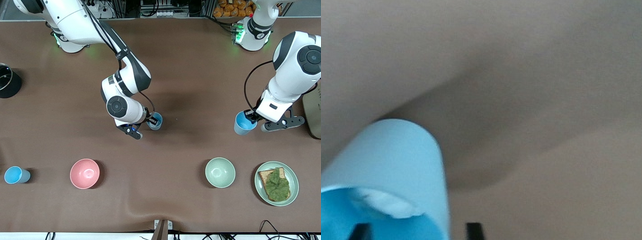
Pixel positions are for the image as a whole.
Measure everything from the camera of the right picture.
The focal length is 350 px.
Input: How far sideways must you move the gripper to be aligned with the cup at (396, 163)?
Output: That's 1.0 centimetres to the left.
